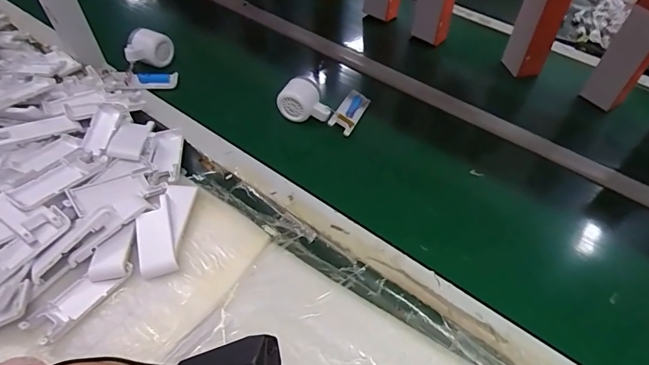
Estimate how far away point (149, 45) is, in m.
0.683
